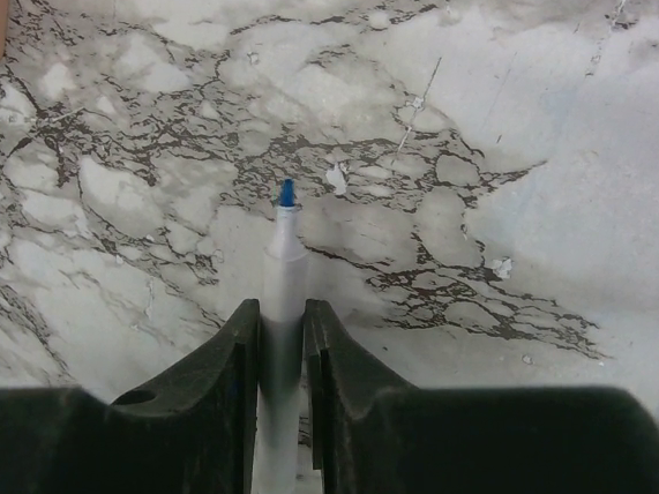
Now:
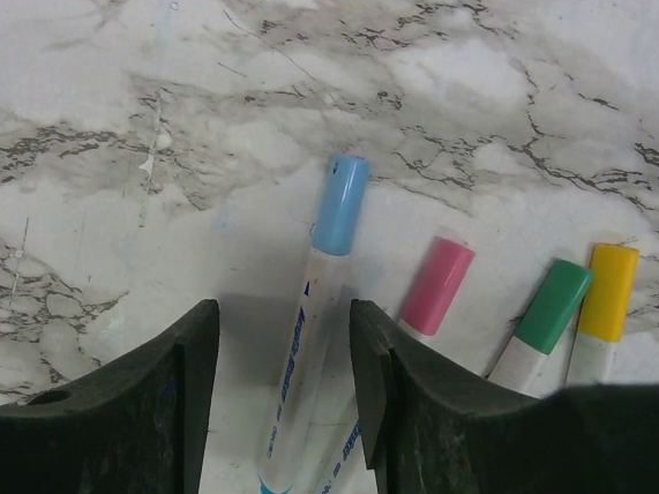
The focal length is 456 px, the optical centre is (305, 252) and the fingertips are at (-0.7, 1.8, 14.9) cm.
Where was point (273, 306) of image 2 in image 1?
out of view
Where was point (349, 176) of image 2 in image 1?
out of view
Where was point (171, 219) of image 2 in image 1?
[637, 66]
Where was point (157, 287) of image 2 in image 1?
[588, 158]
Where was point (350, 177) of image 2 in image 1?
out of view
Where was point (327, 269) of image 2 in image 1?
out of view
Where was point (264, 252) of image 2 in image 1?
out of view
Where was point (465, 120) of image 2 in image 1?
out of view
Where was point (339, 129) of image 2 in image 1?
out of view
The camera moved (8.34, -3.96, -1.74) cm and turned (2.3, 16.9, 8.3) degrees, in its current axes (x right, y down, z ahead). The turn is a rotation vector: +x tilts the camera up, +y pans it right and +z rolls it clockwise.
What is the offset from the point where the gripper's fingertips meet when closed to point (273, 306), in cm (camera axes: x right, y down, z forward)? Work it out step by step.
Match in image 1: out of view, so can't triangulate
Depth by eye ≈ 15.6 cm
Right of the camera = (x - centre x) · depth / focal length = (273 - 305) · 15.6 / 456 = -1.1 cm
Down from the camera = (y - centre y) · depth / focal length = (306 - 252) · 15.6 / 456 = 1.8 cm
Offset = (right, down, depth) - fingertips = (-1.1, 1.8, 15.6) - (-0.7, 1.8, 14.9) = (-0.4, 0.0, 0.7) cm
Is that point where the fingertips would close? yes
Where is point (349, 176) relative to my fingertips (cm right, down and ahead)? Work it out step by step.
Match in image 1: out of view, so can't triangulate
Depth by eye ≈ 13.9 cm
Right of the camera = (x - centre x) · depth / focal length = (349 - 305) · 13.9 / 456 = 1.3 cm
Down from the camera = (y - centre y) · depth / focal length = (176 - 252) · 13.9 / 456 = -2.3 cm
Offset = (right, down, depth) - fingertips = (1.3, -2.3, 13.9) - (-0.7, 1.8, 14.9) = (2.0, -4.1, -1.0) cm
Is that point where the fingertips would close? no
